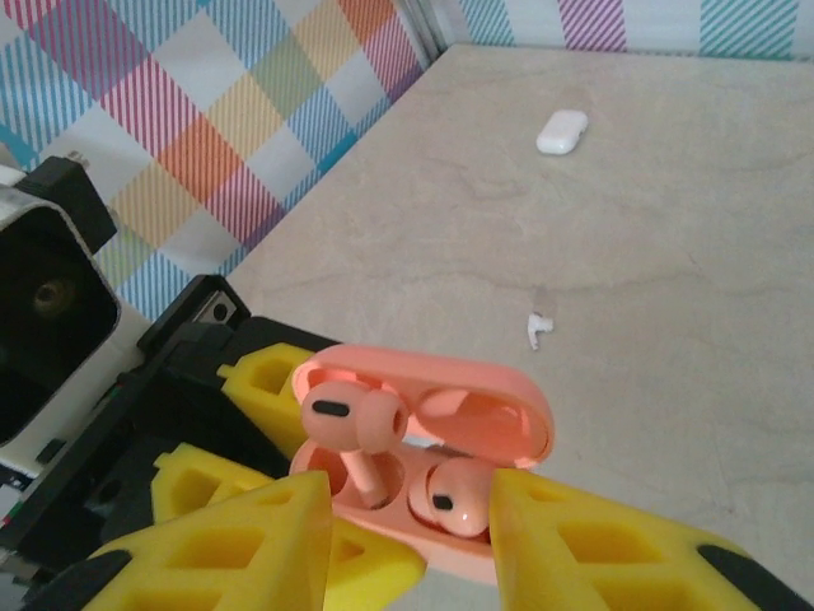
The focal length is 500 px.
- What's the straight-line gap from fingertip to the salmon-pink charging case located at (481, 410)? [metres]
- 0.02 metres in a straight line.
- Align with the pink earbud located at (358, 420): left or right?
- Confirmed: left.
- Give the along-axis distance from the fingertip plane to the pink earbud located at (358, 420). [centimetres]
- 1 centimetre more.
